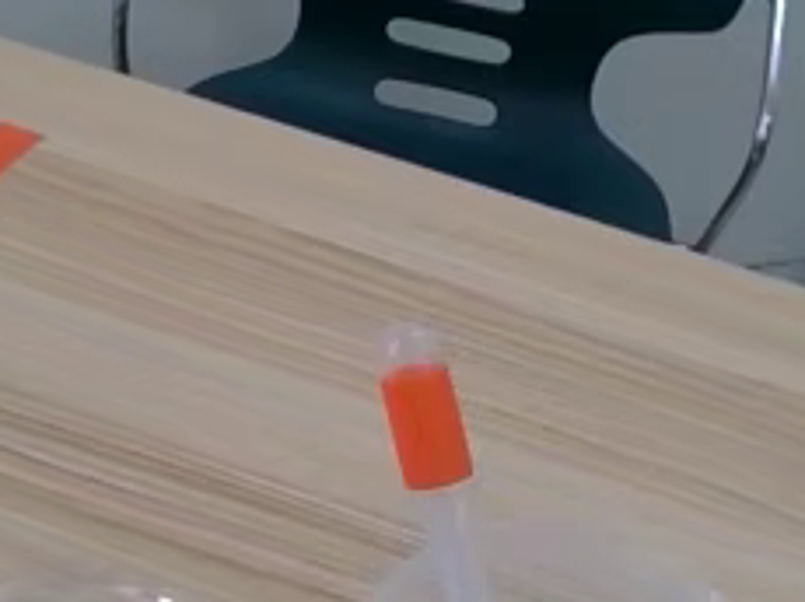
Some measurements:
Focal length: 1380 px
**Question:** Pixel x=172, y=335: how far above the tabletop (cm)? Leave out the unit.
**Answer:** 0.0

